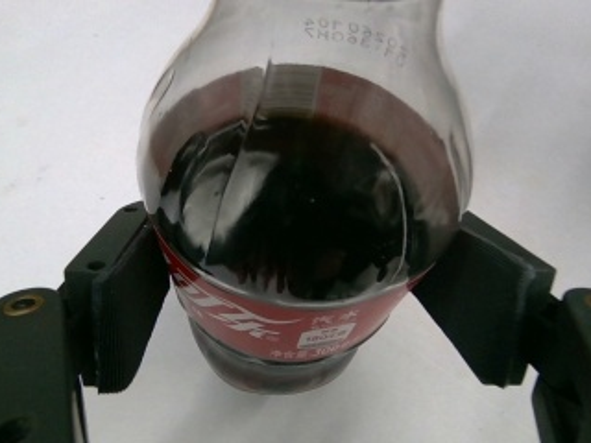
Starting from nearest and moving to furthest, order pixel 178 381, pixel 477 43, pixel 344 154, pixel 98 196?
pixel 344 154 → pixel 178 381 → pixel 98 196 → pixel 477 43

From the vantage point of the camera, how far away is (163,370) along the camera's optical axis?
17.4cm

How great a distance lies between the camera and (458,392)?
186mm

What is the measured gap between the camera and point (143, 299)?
3.31 inches

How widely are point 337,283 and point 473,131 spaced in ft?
0.762

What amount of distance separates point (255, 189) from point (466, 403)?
168mm

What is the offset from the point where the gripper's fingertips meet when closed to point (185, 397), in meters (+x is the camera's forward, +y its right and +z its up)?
(0.057, -0.048, -0.074)

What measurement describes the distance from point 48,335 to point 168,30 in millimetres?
291

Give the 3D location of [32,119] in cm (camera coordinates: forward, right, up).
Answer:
(23.6, -16.4, 6.4)

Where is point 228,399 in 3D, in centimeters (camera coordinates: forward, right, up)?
(17.1, -2.9, -7.7)

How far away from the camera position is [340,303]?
7.0 centimetres

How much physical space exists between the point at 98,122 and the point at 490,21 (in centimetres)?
30.5

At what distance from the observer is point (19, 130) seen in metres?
0.230

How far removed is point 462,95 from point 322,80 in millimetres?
247

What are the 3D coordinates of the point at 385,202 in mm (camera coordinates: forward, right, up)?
(69, 15, 3)

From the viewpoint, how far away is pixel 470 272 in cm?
8.9

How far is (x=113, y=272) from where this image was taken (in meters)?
0.071

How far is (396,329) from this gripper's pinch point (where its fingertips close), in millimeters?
110

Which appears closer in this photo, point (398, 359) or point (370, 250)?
point (370, 250)

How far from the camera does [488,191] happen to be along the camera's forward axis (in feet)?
0.793

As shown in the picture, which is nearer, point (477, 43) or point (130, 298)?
point (130, 298)

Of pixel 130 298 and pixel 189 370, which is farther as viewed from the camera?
pixel 189 370

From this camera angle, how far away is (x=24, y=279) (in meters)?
0.185

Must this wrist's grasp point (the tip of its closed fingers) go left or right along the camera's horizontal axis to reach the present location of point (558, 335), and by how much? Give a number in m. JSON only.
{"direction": "right", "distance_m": 0.045}

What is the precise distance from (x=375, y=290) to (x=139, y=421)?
0.140m

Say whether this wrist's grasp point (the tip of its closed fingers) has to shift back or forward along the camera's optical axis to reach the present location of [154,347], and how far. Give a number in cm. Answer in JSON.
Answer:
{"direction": "forward", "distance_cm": 6.6}

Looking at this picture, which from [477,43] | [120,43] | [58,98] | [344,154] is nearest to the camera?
[344,154]
